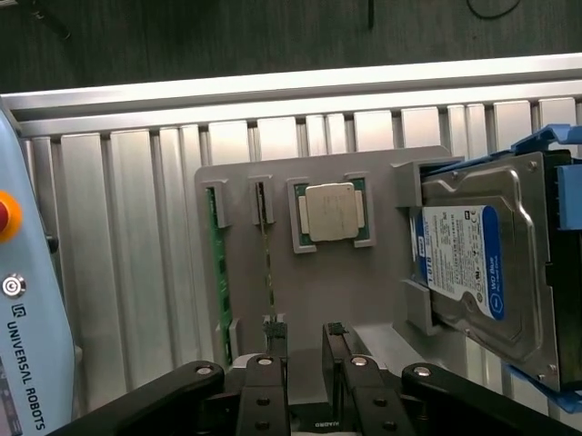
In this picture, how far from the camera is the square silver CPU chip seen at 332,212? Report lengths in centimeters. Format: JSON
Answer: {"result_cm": 27.5}
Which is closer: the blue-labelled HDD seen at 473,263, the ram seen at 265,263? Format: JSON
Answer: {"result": "blue-labelled HDD"}
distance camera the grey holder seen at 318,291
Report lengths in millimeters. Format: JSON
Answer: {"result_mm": 290}
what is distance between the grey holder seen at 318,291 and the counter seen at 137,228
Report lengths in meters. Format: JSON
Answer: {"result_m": 0.157}
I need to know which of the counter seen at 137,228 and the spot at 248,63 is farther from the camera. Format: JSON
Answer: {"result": "spot at 248,63"}
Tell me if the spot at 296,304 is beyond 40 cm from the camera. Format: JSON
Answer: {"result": false}
